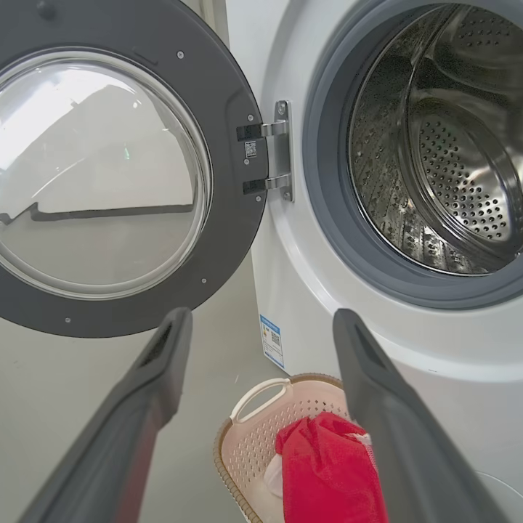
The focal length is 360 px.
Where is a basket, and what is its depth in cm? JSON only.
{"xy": [311, 394], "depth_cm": 54.2}
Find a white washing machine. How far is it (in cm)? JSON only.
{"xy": [449, 151], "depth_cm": 60.5}
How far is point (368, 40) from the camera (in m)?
0.361
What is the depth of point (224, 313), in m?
0.929
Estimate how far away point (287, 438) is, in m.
0.522
